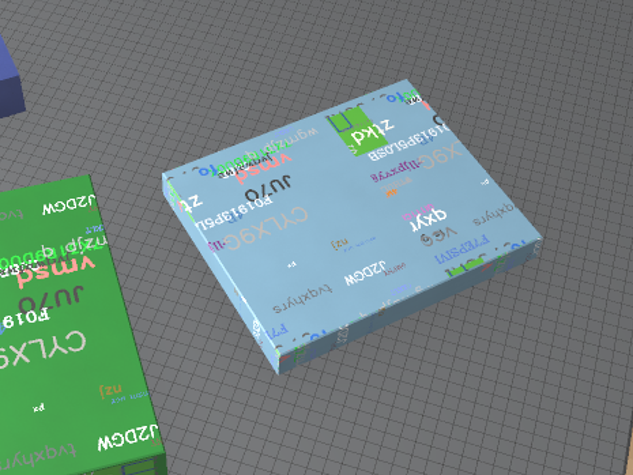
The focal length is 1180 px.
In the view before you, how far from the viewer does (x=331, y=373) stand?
0.62 meters

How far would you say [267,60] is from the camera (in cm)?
76.4

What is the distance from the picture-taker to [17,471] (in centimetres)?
50.9

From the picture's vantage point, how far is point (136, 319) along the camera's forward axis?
2.088 ft

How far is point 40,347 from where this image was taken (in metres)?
0.55

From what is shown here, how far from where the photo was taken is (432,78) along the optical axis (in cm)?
76.4

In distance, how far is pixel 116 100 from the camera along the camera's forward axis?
0.73m

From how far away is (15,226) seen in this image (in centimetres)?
59.0

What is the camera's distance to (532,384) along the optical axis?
0.63 metres
